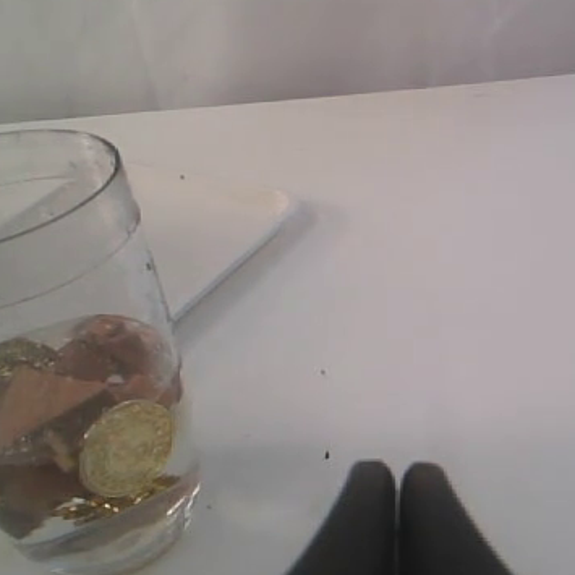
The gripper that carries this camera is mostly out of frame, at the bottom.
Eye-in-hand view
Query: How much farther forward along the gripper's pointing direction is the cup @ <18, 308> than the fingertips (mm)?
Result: It's 110 millimetres.
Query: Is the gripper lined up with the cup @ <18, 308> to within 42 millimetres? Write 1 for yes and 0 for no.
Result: 0
